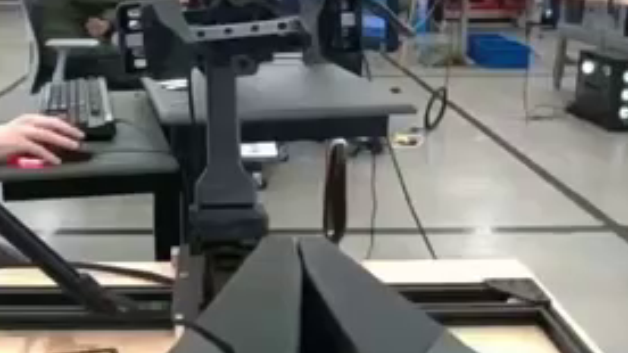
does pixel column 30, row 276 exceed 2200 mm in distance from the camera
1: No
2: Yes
1
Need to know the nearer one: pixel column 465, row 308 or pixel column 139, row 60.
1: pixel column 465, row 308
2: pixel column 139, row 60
2
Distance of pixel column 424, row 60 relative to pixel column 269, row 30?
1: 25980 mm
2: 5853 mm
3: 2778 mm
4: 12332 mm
2
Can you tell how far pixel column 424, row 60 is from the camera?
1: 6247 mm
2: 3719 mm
1
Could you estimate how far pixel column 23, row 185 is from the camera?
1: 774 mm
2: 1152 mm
2
